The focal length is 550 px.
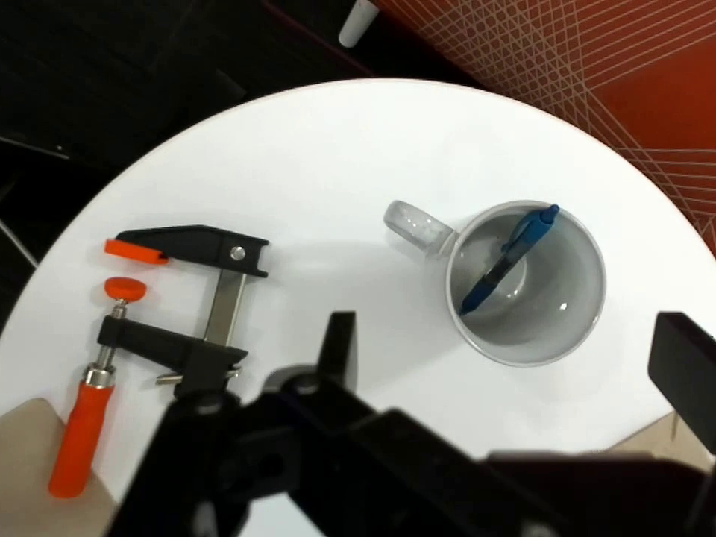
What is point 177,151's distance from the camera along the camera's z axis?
1.306ft

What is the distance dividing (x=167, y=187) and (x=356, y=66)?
80.9cm

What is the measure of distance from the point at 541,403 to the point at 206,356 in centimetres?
24.5

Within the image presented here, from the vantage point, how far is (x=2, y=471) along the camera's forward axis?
15.74 inches

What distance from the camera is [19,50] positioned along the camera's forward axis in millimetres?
1100

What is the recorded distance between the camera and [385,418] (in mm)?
96

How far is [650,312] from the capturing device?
0.401m

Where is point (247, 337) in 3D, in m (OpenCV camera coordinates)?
(-0.078, 0.050, 0.401)

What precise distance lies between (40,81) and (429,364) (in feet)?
3.455

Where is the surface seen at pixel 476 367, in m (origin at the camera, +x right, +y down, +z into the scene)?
(0.088, 0.074, 0.402)

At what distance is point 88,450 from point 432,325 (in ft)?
0.824

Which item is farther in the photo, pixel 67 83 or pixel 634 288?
pixel 67 83

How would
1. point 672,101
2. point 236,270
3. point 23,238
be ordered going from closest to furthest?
point 236,270 → point 672,101 → point 23,238

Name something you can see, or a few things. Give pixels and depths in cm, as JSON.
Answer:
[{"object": "white mug", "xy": [563, 317], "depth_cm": 31.0}, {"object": "blue pen", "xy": [507, 262], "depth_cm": 31.5}, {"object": "round white table", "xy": [395, 142], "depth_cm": 39.9}]

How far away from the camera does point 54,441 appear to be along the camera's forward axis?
15.72 inches

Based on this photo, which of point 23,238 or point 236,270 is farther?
point 23,238

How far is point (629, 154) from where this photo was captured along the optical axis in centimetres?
70.8

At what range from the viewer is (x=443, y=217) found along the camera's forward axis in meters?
0.401
